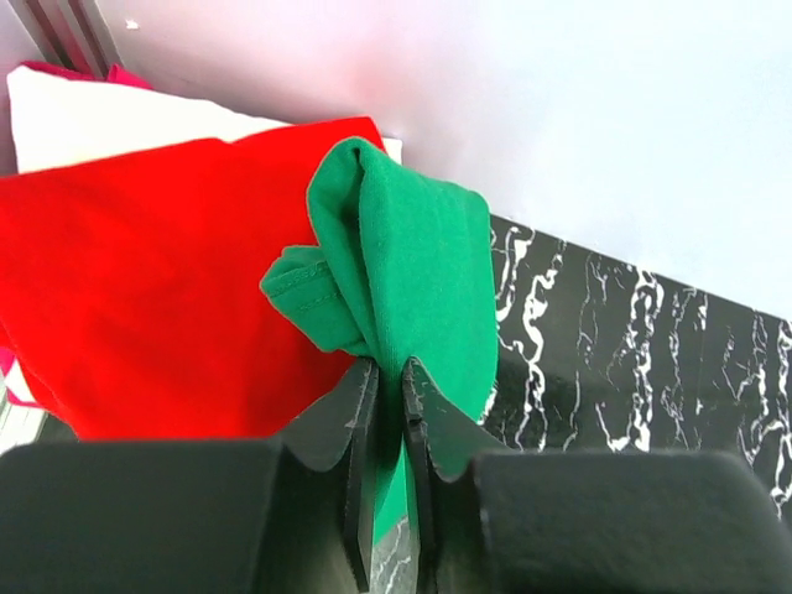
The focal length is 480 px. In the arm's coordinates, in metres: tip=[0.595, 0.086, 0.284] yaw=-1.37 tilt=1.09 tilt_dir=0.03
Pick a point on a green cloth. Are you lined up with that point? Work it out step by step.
Green cloth: at (394, 285)
Where the gripper would land, going straight down: (391, 364)
Error right in the image: about -0.005 m
Error up in the image: about 0.019 m
Image right, in the arm's axes = (cos(yaw), sin(yaw)) = (cos(-1.37), sin(-1.37)) = (0.199, -0.980)
Image up, in the arm's axes = (-sin(yaw), cos(yaw)) = (0.980, 0.199)
Move = error right * image right + error up * image up = -0.005 * (0.199, -0.980) + 0.019 * (0.980, 0.199) = (0.018, 0.009) m
New position = tip + move = (0.595, 0.086) + (0.018, 0.009) = (0.613, 0.095) m
Distance to move = sqrt(0.018^2 + 0.009^2) = 0.02012 m
Lined up (within 0.02 m)? 0.02012 >= 0.02, so no
